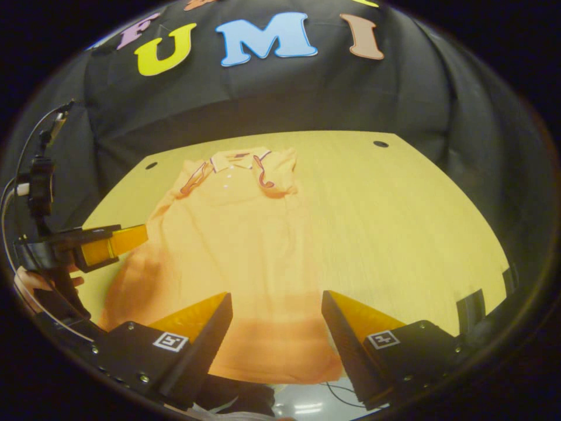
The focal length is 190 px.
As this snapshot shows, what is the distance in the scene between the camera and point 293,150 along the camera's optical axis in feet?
1.515

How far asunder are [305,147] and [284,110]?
21.7 cm

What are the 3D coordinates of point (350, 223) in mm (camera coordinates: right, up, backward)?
(113, -24, -288)

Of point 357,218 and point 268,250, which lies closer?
point 268,250

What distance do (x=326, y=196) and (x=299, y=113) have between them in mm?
453

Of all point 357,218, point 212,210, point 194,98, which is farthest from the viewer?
point 194,98

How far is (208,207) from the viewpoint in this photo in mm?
342

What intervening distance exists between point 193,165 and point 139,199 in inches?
7.44

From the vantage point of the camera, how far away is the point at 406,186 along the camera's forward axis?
350mm

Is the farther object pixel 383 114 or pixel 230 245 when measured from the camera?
pixel 383 114

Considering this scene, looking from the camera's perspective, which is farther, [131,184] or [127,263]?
[131,184]

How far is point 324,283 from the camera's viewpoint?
0.708ft

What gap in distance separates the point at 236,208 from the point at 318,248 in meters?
0.169

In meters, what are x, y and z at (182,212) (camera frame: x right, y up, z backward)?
(-0.192, -0.003, -0.330)

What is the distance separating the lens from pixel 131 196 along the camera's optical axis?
0.418m

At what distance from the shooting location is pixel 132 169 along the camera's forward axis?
0.589 m

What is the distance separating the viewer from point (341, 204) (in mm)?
323

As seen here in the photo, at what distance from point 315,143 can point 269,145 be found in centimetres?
14.8

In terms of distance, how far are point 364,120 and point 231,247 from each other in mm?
696

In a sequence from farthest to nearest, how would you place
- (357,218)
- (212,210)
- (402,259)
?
(212,210) > (357,218) > (402,259)

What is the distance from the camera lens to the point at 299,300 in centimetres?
20.1

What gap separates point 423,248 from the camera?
9.08 inches

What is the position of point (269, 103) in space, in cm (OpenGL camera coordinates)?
(-3.9, 43.8, -57.2)
